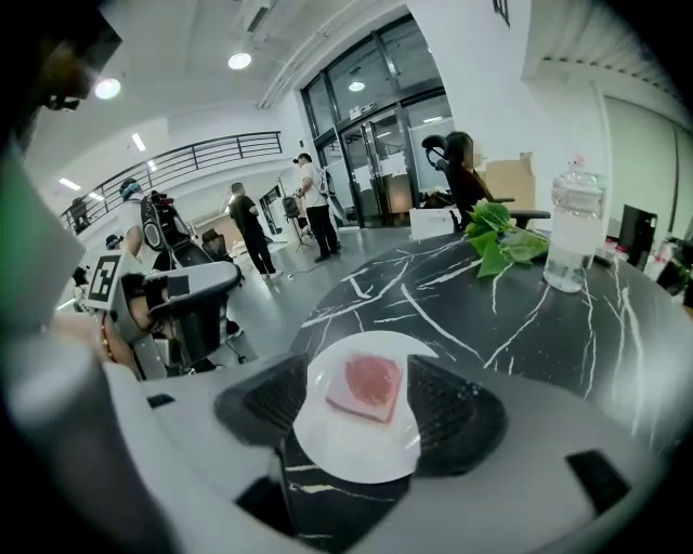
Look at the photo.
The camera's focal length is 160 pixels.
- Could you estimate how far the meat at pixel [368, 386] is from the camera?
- 0.15 m
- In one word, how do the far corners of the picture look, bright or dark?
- Dark
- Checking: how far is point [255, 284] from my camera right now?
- 2.67 m
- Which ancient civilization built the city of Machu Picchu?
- Machu Picchu was built by the Inca.
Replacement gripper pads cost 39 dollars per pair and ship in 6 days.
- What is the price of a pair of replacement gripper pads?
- 39 dollars
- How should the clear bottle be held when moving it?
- Upright, with a gentle grip
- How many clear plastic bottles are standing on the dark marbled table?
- One bottle
